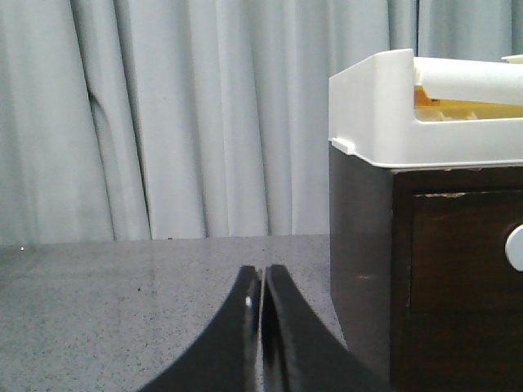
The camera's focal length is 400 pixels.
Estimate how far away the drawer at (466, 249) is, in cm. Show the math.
Actual size ~ 7.7 cm
Edge pixels: (466, 192), (466, 311)
Size in the image = 311 - 192 = 119 px
Depth = focal length * actual size / size in the image = 400 * 7.7 / 119 = 25.9 cm
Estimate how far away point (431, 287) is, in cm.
25.4
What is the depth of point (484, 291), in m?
0.254
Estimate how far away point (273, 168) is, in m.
0.786
